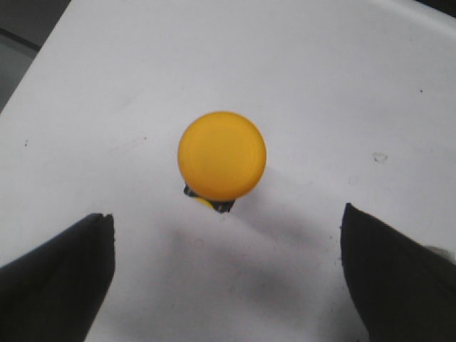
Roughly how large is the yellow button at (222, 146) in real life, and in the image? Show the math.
Actual size: about 3.9 cm
Edge pixels: (222, 112), (222, 200)
Size in pixels = 200 - 112 = 88 px
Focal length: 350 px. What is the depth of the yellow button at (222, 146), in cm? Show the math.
Depth = focal length * actual size / size in pixels = 350 * 3.9 / 88 = 15.5 cm
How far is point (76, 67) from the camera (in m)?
0.233
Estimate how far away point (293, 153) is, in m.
0.226
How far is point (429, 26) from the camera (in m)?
0.249
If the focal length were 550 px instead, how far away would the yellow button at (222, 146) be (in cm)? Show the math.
Depth = focal length * actual size / size in pixels = 550 * 3.9 / 88 = 24.4 cm
